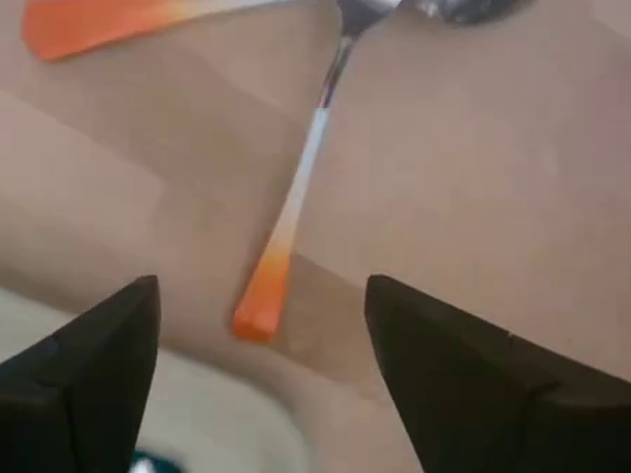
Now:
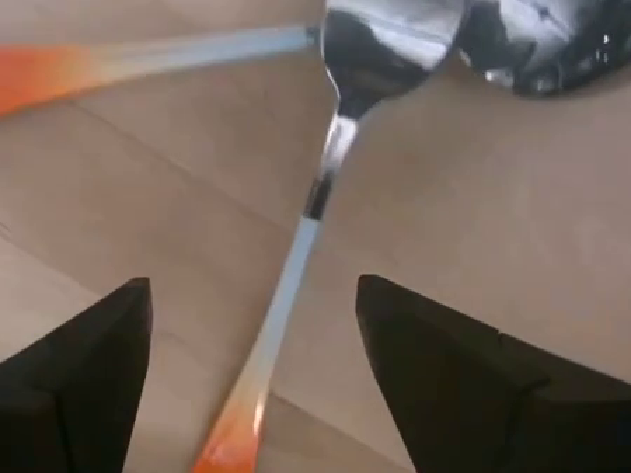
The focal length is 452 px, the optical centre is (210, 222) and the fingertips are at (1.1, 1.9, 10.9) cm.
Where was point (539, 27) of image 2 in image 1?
out of view
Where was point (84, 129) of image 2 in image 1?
[163, 58]
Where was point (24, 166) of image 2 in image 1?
[116, 85]
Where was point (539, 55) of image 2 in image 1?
[457, 0]
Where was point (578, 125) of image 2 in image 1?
[484, 47]
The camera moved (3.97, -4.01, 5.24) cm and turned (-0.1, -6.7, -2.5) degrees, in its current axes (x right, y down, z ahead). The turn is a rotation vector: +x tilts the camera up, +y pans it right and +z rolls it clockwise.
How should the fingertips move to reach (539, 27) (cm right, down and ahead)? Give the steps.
In image 1: out of view, so can't triangulate
Depth ≈ 9.8 cm
Right of the camera = (x - centre x) * depth / focal length = (539 - 210) * 9.8 / 452 = 7.1 cm
Down from the camera = (y - centre y) * depth / focal length = (27 - 222) * 9.8 / 452 = -4.2 cm
From the fingertips = (right, down, depth) - fingertips = (7.1, -4.2, 9.8) - (1.1, 1.9, 10.9) = (6.0, -6.1, -1.1) cm
Between the fingers? no
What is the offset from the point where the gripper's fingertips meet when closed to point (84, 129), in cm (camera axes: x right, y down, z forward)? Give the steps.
In image 1: (163, 58)
Lens distortion: small
With the camera's turn undone = (163, 58) rotated by (0.1, 6.7, 2.5) degrees = (223, 57)
Parallax in x = 223 - 84 = 139 px
Pixels from centre = 223 - 210 = 13 px
Depth = (focal length * move right - pixels from centre * move ahead) / parallax = (452 * 3.97 - 13 * 5.24) / 139 = (1794.44 - 68.12) / 139 = 1726.32 / 139 = 12.4 cm
Right of the camera = (x - centre x) * depth / focal length = (84 - 210) * 12.4 / 452 = -3.5 cm
Down from the camera = (y - centre y) * depth / focal length = (129 - 222) * 12.4 / 452 = -2.6 cm
From the fingertips = (right, down, depth) - fingertips = (-3.5, -2.6, 12.4) - (1.1, 1.9, 10.9) = (-4.6, -4.5, 1.5) cm
Between the fingers? no
